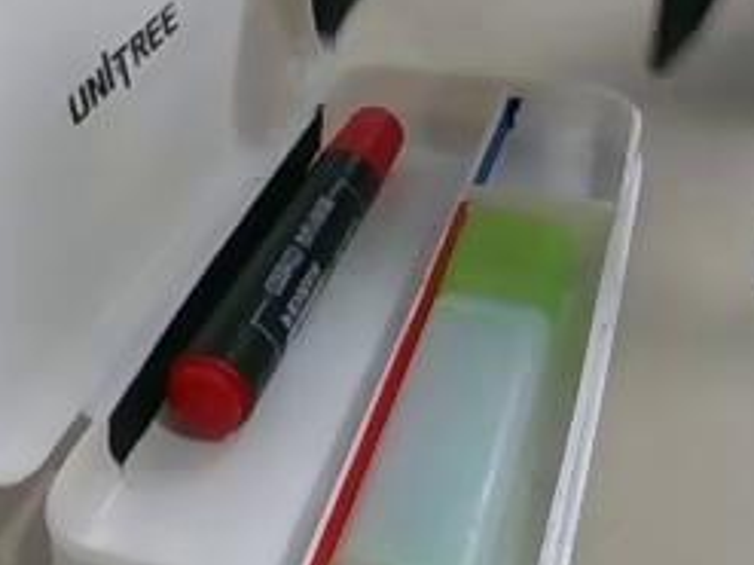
[request] After a horizontal flip of this frame, like a selfie preview, where would the red marker seen at (221, 374) appear: right or left?
[reply] right
[request] To drag the case seen at (87, 68) toward the middle of the image, which side of it do you hold, left or right?
[reply] right
